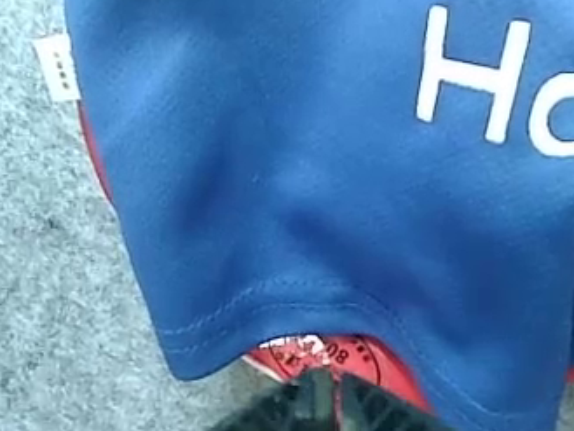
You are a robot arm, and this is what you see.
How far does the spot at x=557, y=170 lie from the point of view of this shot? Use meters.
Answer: 0.123 metres
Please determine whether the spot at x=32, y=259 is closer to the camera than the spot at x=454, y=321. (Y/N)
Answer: N
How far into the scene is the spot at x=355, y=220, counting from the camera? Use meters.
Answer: 0.161 metres
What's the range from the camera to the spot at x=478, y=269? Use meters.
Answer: 0.139 metres
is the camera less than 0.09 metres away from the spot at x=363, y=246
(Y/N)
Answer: N
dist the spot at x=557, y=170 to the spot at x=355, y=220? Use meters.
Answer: 0.049 metres
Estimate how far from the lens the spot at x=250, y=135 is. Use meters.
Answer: 0.174 metres
